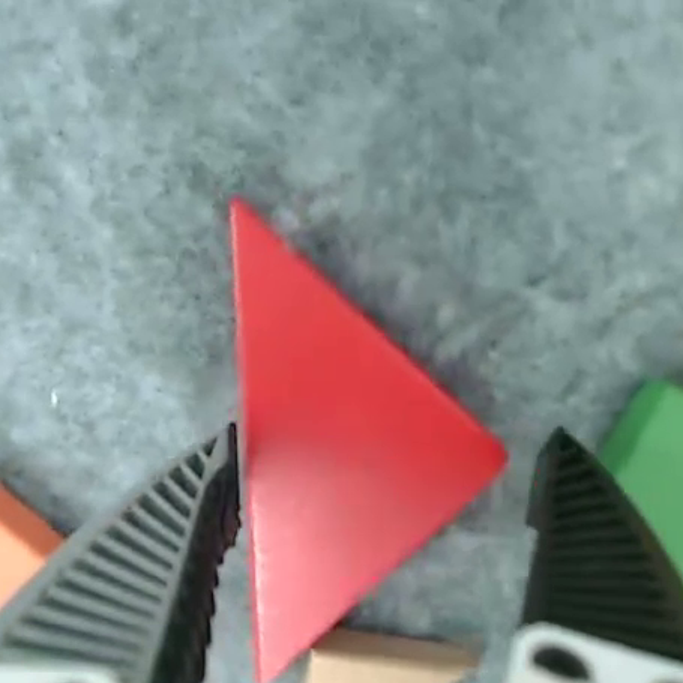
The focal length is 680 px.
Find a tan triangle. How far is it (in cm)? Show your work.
Location: (364, 676)
Edge pixels: (306, 674), (467, 674)
Apparent span = 467 - 306 = 161 px
Actual span ≈ 3.2 cm
Depth = focal length * actual span / apparent span = 680 * 3.2 / 161 = 13.5 cm
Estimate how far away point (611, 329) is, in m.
0.125
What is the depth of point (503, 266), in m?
0.123
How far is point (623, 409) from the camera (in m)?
0.129
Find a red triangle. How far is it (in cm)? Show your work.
Location: (364, 458)
Edge pixels: (245, 443), (483, 428)
Apparent span = sqrt((483 - 245)^2 + (443 - 428)^2) = 238 px
Actual span ≈ 4.1 cm
Depth = focal length * actual span / apparent span = 680 * 4.1 / 238 = 11.7 cm
